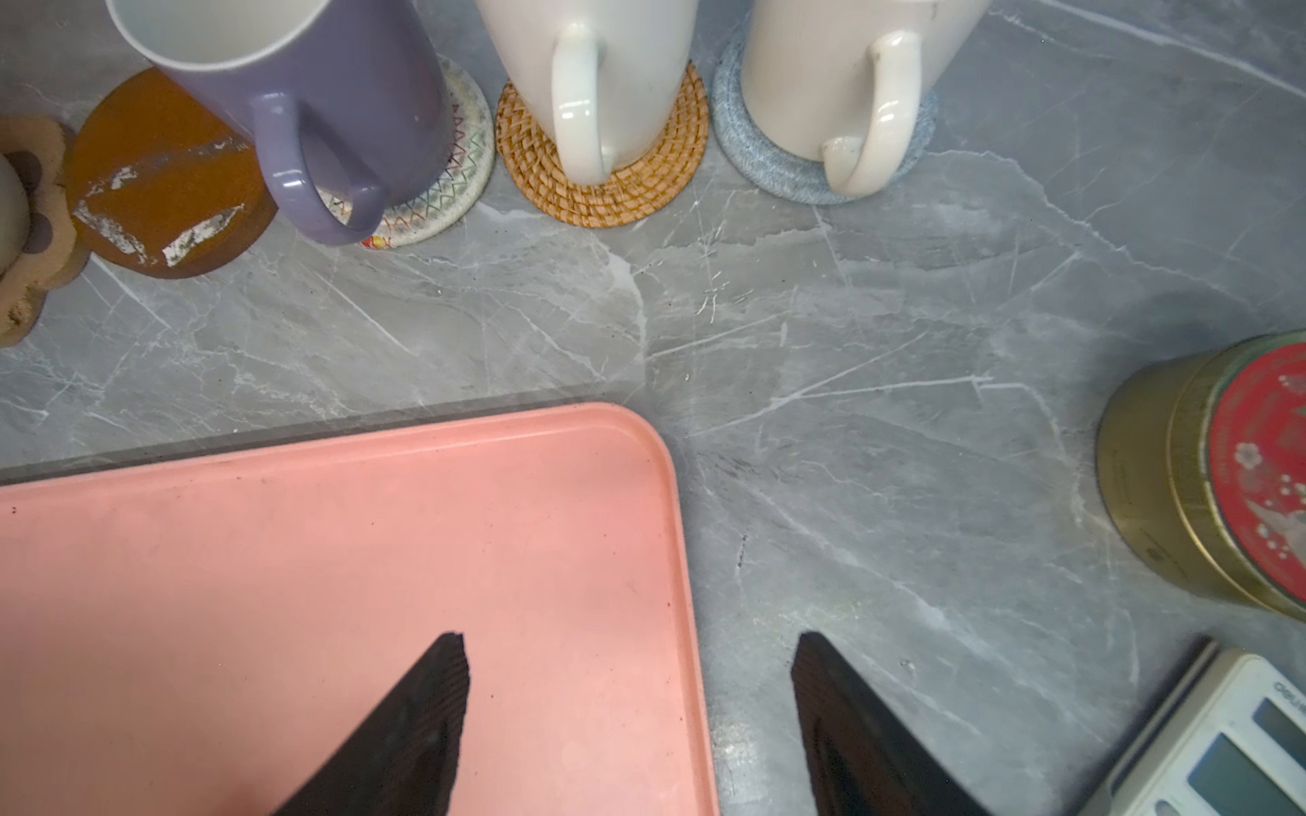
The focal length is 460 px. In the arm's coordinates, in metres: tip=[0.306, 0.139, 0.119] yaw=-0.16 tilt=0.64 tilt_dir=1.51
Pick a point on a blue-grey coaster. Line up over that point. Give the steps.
Blue-grey coaster: at (791, 177)
Where the gripper would land: (650, 564)
Gap right in the image ~ 0.068 m
Gap up in the image ~ 0.167 m
Image right, in the arm's axes = (cos(yaw), sin(yaw)) = (cos(-0.16), sin(-0.16)) = (0.987, -0.159)
Image up, in the arm's axes = (-sin(yaw), cos(yaw)) = (0.159, 0.987)
Move = gap right * image right + gap up * image up = 0.068 * (0.987, -0.159) + 0.167 * (0.159, 0.987) = (0.094, 0.154) m
Target = tip + move = (0.306, 0.139) + (0.094, 0.154) = (0.400, 0.293) m
Distance to move = sqrt(0.094**2 + 0.154**2) = 0.180 m
Lined up to begin with (within 0.02 m)? 0.180 >= 0.02, so no
